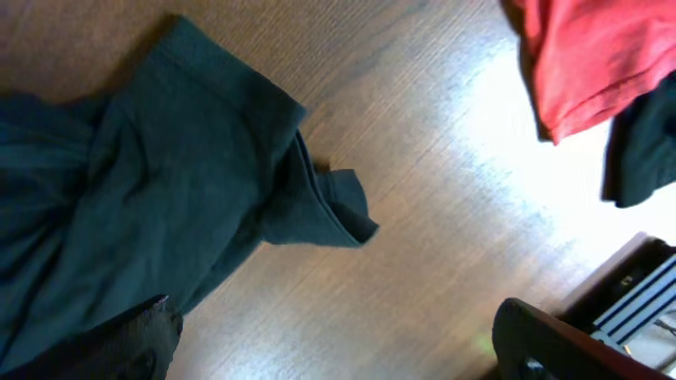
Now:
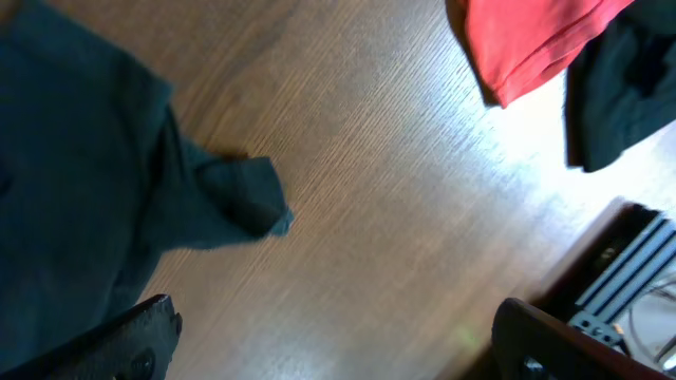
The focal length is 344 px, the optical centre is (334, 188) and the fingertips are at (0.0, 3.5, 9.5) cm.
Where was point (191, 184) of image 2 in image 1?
[320, 194]
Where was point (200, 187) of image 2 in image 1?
[323, 197]
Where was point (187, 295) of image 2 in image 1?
[255, 282]
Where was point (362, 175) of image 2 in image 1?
[423, 192]
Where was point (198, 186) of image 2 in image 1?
[323, 197]
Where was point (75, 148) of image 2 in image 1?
[210, 152]
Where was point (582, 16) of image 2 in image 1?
[638, 73]
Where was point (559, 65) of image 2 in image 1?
[609, 112]
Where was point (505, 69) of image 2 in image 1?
[561, 111]
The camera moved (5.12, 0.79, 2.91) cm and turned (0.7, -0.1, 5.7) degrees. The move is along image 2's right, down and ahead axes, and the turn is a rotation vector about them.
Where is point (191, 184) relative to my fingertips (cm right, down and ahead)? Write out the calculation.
Same point in image 1: (320, 194)
Lens distortion: small
Corrected for the turn = (320, 194) rotated by (-0.7, 0.1, -5.7) degrees = (321, 200)
Parallax in x = 321 - 191 = 130 px
Pixels from centre = 321 - 334 = -13 px
Depth = (focal length · move right - pixels from centre · move ahead) / parallax = (344 · 5.12 - (-13) · 2.91) / 130 = (1761.28 - (-37.83)) / 130 = 1799.11 / 130 = 13.8 cm
Right of the camera = (x - centre x) · depth / focal length = (191 - 334) · 13.8 / 344 = -5.7 cm
Down from the camera = (y - centre y) · depth / focal length = (184 - 188) · 13.8 / 344 = -0.2 cm
From the fingertips = (right, down, depth) - fingertips = (-5.7, -0.2, 13.8) - (0.0, 3.5, 9.5) = (-5.7, -3.7, 4.3) cm
Between the fingers? no
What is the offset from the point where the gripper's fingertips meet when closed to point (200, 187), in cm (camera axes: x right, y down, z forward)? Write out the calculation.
Same point in image 1: (323, 197)
Lens distortion: small
Corrected for the turn = (323, 197) rotated by (-0.7, 0.1, -5.7) degrees = (325, 202)
Parallax in x = 325 - 200 = 125 px
Pixels from centre = 325 - 334 = -9 px
Depth = (focal length · move right - pixels from centre · move ahead) / parallax = (344 · 5.12 - (-9) · 2.91) / 125 = (1761.28 - (-26.19)) / 125 = 1787.47 / 125 = 14.3 cm
Right of the camera = (x - centre x) · depth / focal length = (200 - 334) · 14.3 / 344 = -5.6 cm
Down from the camera = (y - centre y) · depth / focal length = (187 - 188) · 14.3 / 344 = 0.0 cm
From the fingertips = (right, down, depth) - fingertips = (-5.6, 0.0, 14.3) - (0.0, 3.5, 9.5) = (-5.6, -3.5, 4.8) cm
Between the fingers? no
